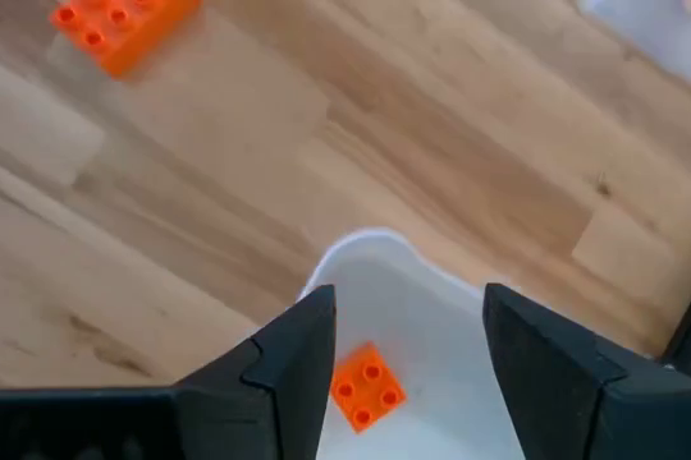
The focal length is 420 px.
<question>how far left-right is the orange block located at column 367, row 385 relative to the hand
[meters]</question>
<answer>Around 0.014 m left.</answer>
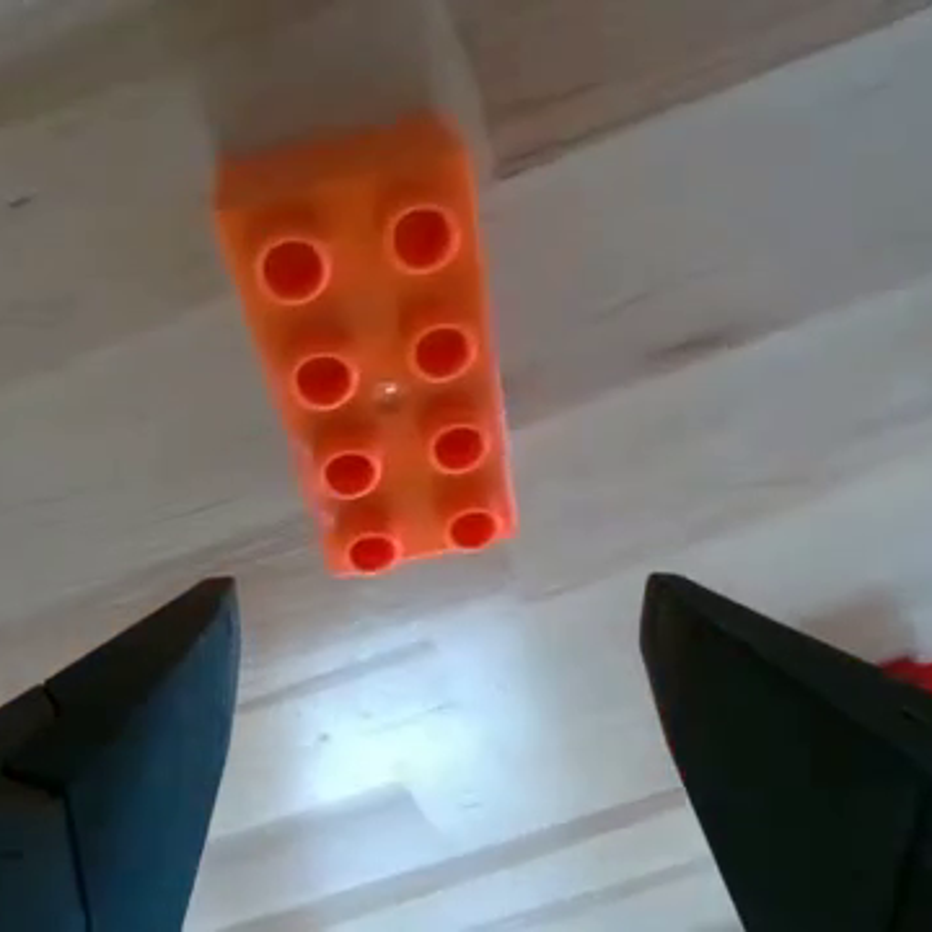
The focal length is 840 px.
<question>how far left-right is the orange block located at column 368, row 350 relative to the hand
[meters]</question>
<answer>Around 0.011 m left.</answer>
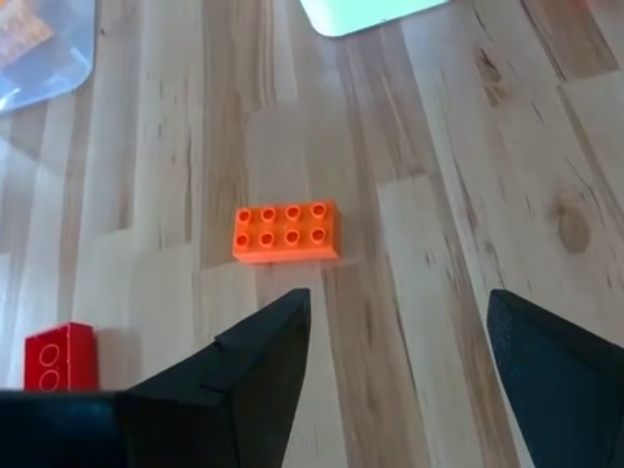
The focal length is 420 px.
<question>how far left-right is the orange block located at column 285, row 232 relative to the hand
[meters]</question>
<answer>Around 0.061 m left.</answer>
